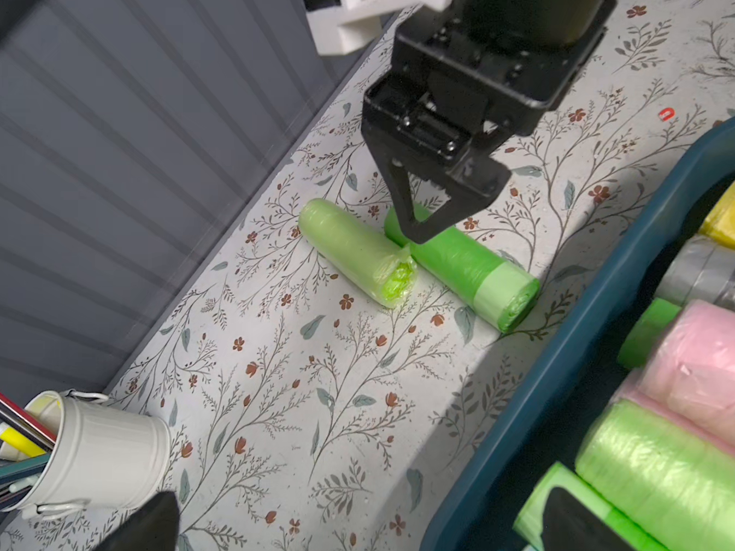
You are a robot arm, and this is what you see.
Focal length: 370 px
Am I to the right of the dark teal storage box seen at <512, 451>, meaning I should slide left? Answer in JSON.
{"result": false}

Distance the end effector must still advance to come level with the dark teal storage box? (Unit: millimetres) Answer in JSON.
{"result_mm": 97}

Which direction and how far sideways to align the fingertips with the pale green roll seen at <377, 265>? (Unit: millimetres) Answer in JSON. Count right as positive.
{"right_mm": 18}

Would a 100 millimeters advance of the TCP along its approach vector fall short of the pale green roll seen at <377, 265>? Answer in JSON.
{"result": true}

